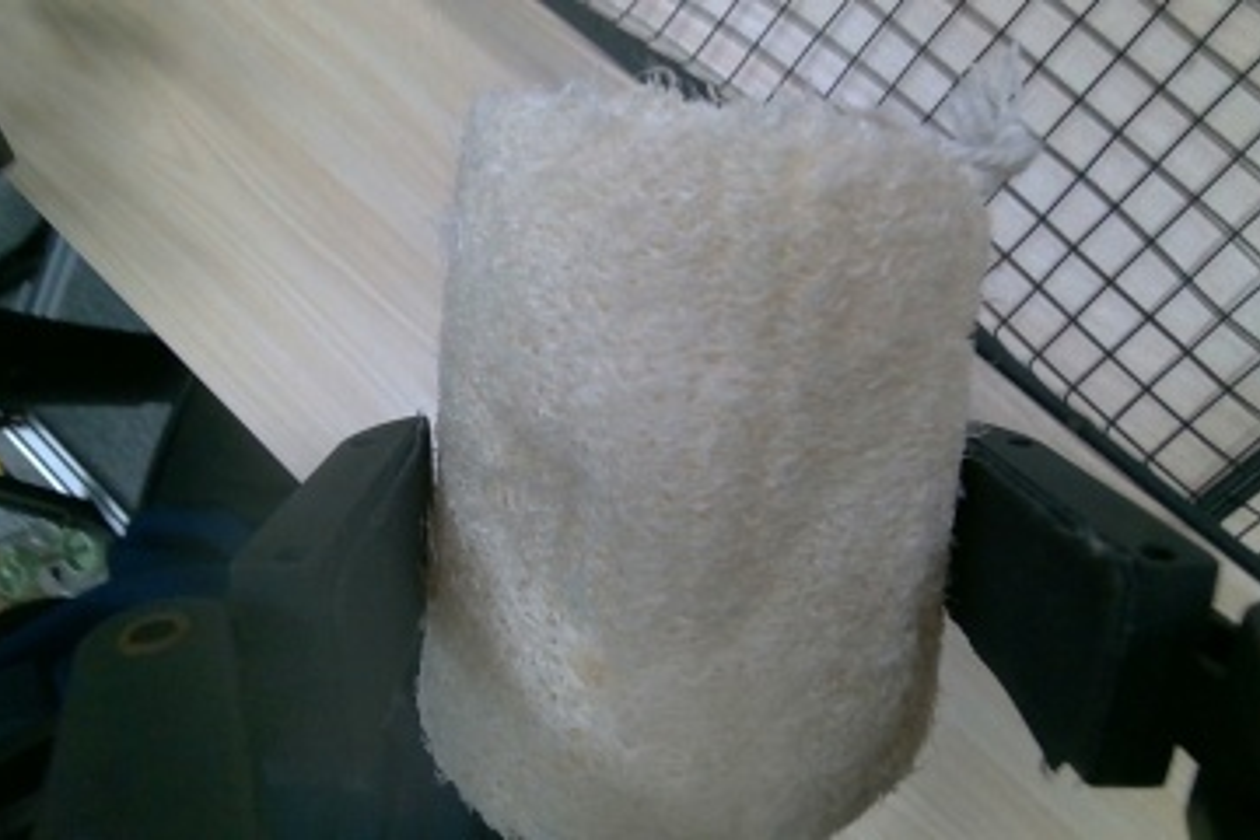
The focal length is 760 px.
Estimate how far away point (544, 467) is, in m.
0.074
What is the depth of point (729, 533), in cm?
7.2
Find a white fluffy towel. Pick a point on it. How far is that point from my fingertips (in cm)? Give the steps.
Where the fingertips would meet: pixel (671, 463), depth ~ 11.2 cm
White fluffy towel: pixel (719, 257), depth ~ 6.5 cm
Ahead = object depth - fingertip depth = 6.5 - 11.2 = -4.7 cm
Right of the fingertips ~ 0.0 cm
Down from the fingertips ~ -2.0 cm
Straight-line distance = sqrt(ahead**2 + right**2 + down**2) = sqrt((-4.7)**2 + 0.0**2 + (-2.0)**2) = 5.1 cm
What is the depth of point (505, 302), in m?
0.073
